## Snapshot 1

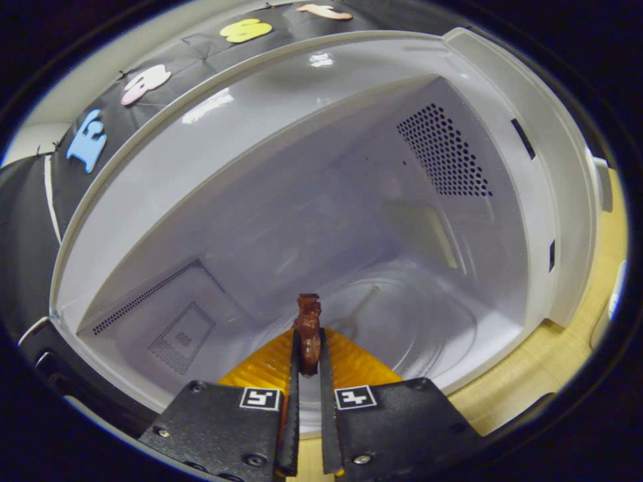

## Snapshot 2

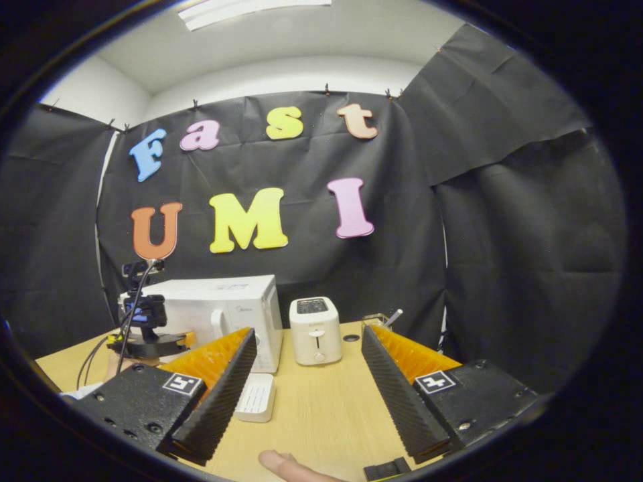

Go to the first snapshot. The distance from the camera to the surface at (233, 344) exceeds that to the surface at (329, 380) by 18.4 centimeters.
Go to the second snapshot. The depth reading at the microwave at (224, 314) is 43.1 centimeters.
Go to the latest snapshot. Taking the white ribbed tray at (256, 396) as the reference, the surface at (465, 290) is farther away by 42.9 centimeters.
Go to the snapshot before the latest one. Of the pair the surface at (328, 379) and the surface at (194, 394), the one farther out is the surface at (328, 379).
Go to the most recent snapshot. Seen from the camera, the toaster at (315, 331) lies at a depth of 49.3 centimeters.
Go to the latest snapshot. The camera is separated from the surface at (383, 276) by 93.7 centimeters.
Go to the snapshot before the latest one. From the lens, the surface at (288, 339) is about 11.6 centimeters away.
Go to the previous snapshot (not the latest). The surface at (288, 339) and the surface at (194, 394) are 7.4 centimeters apart.
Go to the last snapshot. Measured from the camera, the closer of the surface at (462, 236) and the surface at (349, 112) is the surface at (462, 236).
